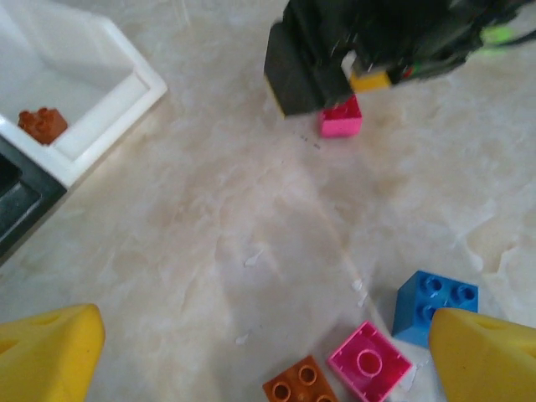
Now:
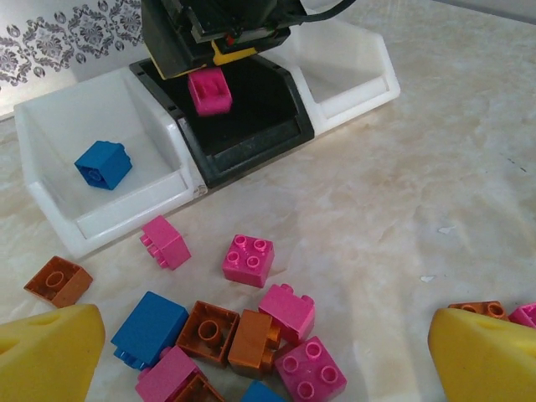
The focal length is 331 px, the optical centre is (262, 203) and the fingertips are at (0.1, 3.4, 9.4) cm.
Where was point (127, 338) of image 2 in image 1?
out of view
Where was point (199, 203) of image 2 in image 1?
out of view
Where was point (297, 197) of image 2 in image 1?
[71, 281]
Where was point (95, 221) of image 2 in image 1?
out of view
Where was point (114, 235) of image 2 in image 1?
out of view
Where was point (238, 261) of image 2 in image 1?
out of view
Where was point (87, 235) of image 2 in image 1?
out of view
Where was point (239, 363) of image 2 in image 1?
out of view
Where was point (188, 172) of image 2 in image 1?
out of view
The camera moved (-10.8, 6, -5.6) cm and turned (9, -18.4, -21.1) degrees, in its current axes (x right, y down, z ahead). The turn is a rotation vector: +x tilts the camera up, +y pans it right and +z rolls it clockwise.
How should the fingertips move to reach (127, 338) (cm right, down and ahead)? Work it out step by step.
Same point in image 1: out of view, so can't triangulate
Depth ≈ 20.4 cm
Right of the camera = (x − centre x) × depth ÷ focal length = (127 − 262) × 20.4 ÷ 331 = -8.3 cm
Down from the camera = (y − centre y) × depth ÷ focal length = (338 − 203) × 20.4 ÷ 331 = 8.3 cm
Offset = (right, down, depth) − fingertips = (-8.3, 8.3, 20.4) − (0.1, 3.4, 9.4) = (-8.4, 4.9, 11.0) cm
Would the fingertips close on that exact spot? no
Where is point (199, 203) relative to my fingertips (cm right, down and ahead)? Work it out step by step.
Same point in image 1: out of view, so can't triangulate
Depth ≈ 32.0 cm
Right of the camera = (x − centre x) × depth ÷ focal length = (199 − 262) × 32.0 ÷ 331 = -6.1 cm
Down from the camera = (y − centre y) × depth ÷ focal length = (203 − 203) × 32.0 ÷ 331 = 0.0 cm
Offset = (right, down, depth) − fingertips = (-6.1, 0.0, 32.0) − (0.1, 3.4, 9.4) = (-6.2, -3.4, 22.6) cm
Would the fingertips close on that exact spot? no
